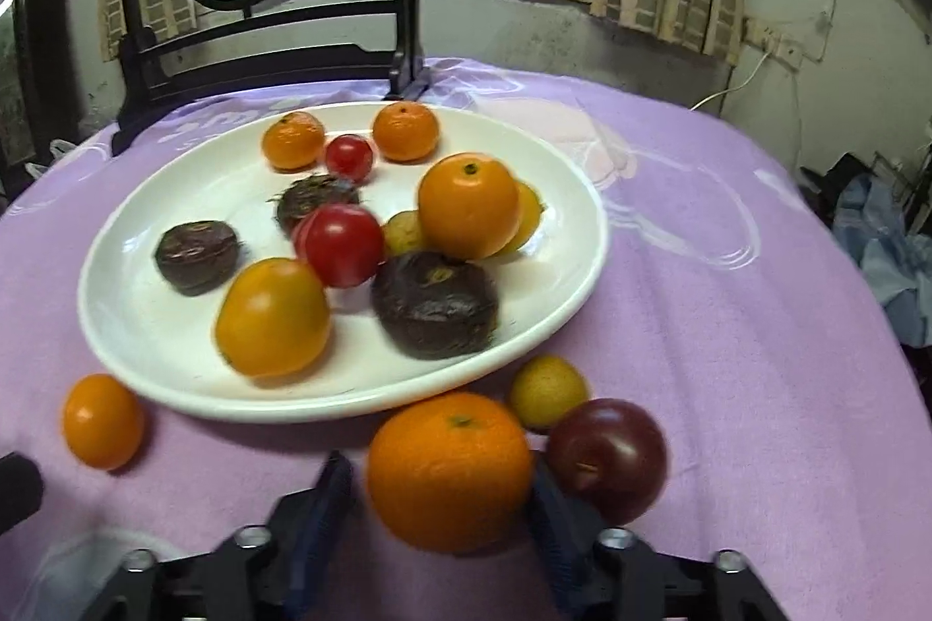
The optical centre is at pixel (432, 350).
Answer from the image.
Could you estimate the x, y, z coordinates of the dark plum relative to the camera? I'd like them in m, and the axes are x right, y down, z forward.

(0.045, 0.027, 0.097)

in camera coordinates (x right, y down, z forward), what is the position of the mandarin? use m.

(0.003, 0.027, 0.093)

